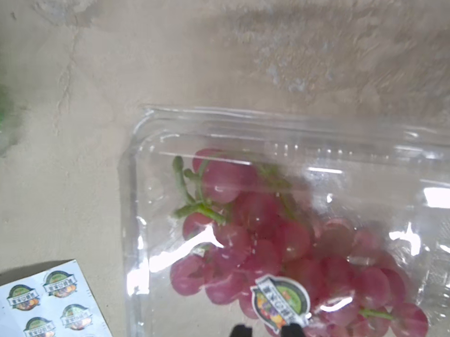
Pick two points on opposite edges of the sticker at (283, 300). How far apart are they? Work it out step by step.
Physical span ≈ 2.8 cm
Opposite edges: (254, 309), (308, 294)
Span in pixels = √((308 − 254)² + (309 − 294)²) = 56 px
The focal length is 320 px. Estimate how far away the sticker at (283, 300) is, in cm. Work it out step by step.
Depth = focal length × physical span / span in pixels = 320 × 2.8 / 56 = 16.0 cm
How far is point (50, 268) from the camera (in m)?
0.225
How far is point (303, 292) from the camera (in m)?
0.154
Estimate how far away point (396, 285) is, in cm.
17.1
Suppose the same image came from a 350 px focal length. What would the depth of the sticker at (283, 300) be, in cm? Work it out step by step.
Depth = focal length × physical span / span in pixels = 350 × 2.8 / 56 = 17.5 cm
